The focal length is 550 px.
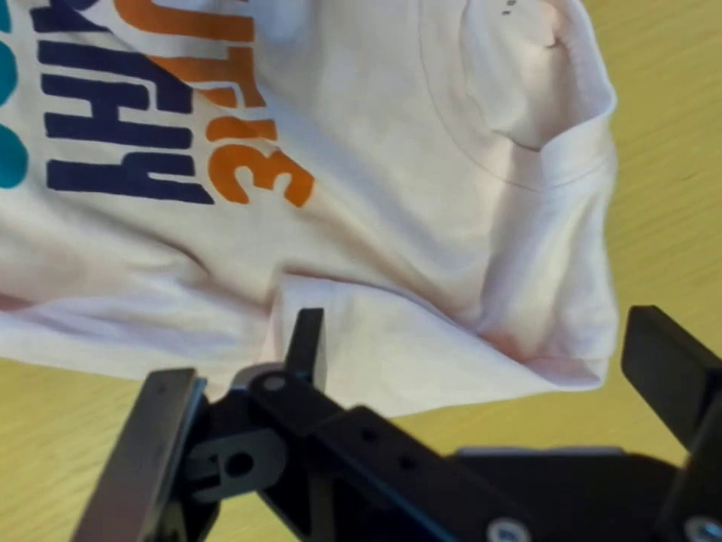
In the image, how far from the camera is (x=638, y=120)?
0.241 m

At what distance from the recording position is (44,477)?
249 mm

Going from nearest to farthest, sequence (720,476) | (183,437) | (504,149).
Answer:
(720,476) < (183,437) < (504,149)

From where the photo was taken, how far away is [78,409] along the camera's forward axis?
0.241 meters

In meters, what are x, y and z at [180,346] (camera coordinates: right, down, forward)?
(-0.074, 0.031, 0.230)

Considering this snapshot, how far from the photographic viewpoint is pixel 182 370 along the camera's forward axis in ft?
0.381

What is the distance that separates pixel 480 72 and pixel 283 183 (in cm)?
8.7

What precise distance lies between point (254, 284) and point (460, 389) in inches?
3.99

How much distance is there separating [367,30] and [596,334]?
15.0cm

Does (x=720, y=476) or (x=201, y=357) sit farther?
(x=201, y=357)

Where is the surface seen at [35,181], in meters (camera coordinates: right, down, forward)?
(-0.117, -0.033, 0.204)

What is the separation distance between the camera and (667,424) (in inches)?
5.35

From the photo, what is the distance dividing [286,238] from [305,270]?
17 millimetres

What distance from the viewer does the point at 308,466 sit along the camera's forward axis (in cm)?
9.6

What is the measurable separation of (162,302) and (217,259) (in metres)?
0.028

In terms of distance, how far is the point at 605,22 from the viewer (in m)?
0.222

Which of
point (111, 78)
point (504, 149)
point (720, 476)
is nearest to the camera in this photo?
point (720, 476)

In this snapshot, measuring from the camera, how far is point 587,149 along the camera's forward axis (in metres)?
0.208

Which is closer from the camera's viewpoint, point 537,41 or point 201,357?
point 537,41

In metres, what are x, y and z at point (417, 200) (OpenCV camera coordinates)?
(0.023, -0.029, 0.229)

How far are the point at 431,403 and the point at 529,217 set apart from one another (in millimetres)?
94

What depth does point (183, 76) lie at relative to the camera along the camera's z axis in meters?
0.199

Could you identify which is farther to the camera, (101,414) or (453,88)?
(101,414)
